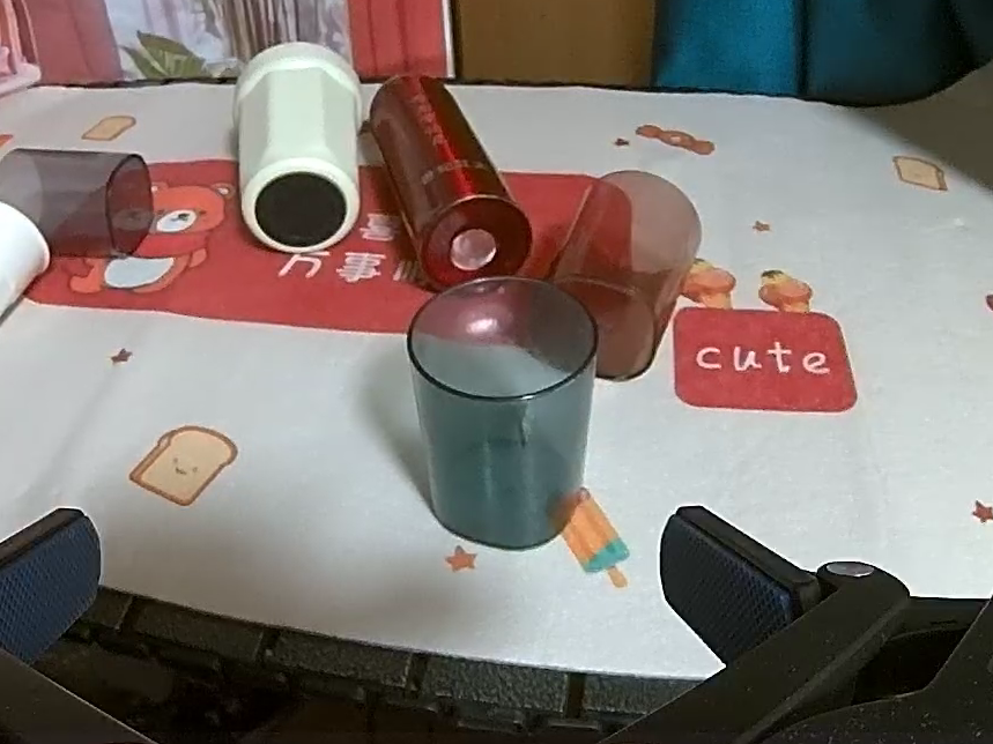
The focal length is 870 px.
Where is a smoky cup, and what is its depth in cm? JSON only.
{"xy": [73, 195], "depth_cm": 50.2}
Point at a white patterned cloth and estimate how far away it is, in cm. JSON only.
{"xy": [941, 428], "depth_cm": 35.3}
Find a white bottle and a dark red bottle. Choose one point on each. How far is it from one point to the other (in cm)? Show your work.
White bottle: at (296, 176), depth ≈ 48.3 cm
Dark red bottle: at (447, 186), depth ≈ 46.2 cm
Gap across the image ≈ 8.4 cm
Depth gap = 48.3 - 46.2 = 2.1 cm
Straight-line distance = sqrt(gap across the image^2 + depth gap^2) = sqrt(8.4^2 + 2.1^2) = 8.7 cm
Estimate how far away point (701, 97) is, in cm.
65.1
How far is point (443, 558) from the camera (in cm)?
33.9
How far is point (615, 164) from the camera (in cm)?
57.4
